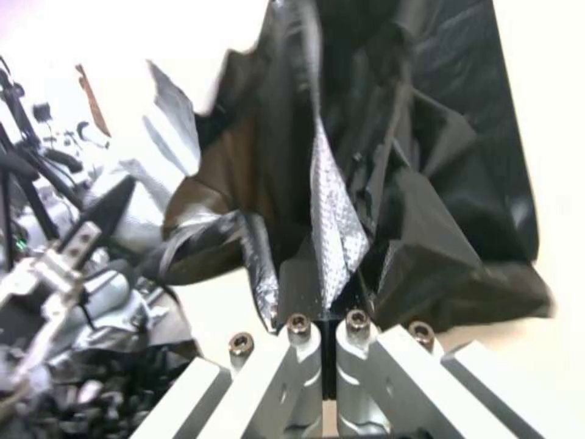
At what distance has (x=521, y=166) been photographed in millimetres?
354

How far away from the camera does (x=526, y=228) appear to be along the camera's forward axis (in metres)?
0.373

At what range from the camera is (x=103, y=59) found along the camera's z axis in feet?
1.983

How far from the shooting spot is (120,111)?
2.103 feet

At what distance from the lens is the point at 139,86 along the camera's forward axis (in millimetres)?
590
